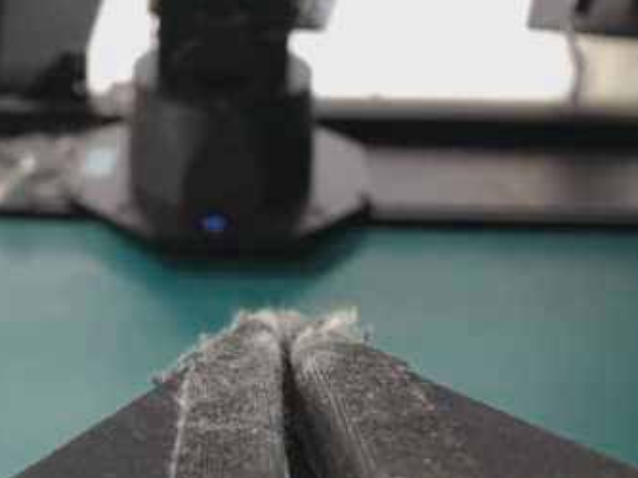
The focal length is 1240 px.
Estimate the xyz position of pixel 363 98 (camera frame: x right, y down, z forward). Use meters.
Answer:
(0.035, -0.110, 0.994)

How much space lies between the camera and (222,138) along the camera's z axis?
0.746m

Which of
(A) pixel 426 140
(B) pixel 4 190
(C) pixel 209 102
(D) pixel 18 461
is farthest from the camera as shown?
(A) pixel 426 140

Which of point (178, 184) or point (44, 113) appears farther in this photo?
point (44, 113)

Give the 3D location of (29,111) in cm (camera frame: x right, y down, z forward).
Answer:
(-21.7, -9.6, 92.2)

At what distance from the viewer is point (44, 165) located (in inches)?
34.07

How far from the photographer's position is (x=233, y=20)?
0.712 m

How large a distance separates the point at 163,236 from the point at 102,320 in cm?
7.1

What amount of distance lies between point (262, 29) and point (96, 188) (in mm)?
165

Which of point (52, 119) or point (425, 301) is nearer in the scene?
point (425, 301)

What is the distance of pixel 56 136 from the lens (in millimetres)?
910

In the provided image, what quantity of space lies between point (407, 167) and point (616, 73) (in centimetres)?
27.4

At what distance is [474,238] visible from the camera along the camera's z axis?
85.0 centimetres

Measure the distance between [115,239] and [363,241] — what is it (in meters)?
0.164

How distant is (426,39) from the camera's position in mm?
1141

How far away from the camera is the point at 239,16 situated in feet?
2.334

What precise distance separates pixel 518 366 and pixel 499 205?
18.9 cm

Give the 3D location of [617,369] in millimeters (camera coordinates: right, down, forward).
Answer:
(167, 74, 713)

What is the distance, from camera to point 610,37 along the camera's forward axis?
1197 millimetres

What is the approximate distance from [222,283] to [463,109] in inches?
12.25

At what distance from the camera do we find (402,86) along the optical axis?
3.362 ft

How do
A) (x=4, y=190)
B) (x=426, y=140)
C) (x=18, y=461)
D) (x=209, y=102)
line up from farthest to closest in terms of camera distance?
(x=426, y=140)
(x=4, y=190)
(x=209, y=102)
(x=18, y=461)

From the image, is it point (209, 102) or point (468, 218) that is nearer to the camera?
point (209, 102)
